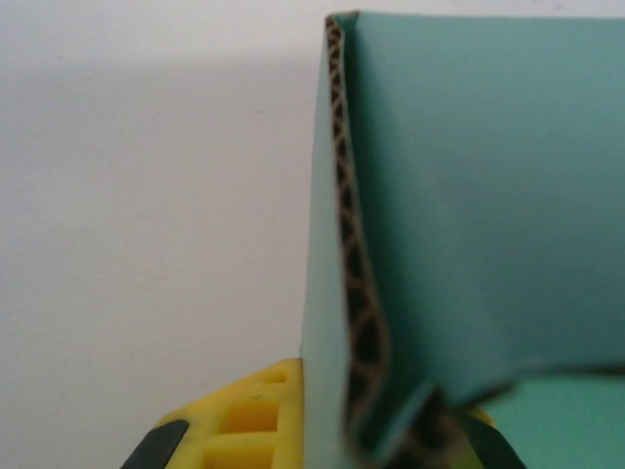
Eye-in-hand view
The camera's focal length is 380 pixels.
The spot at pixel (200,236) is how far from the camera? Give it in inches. About 5.3 in from the camera.
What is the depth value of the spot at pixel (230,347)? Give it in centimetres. Somewhere near 12.6 cm.
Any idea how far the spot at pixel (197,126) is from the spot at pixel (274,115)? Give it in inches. It's about 1.4 in.
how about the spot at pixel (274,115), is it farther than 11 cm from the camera yes
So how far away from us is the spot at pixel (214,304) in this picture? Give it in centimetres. Somewhere near 12.9 cm.
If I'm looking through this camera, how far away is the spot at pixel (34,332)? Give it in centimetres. Maybe 10.8 cm.
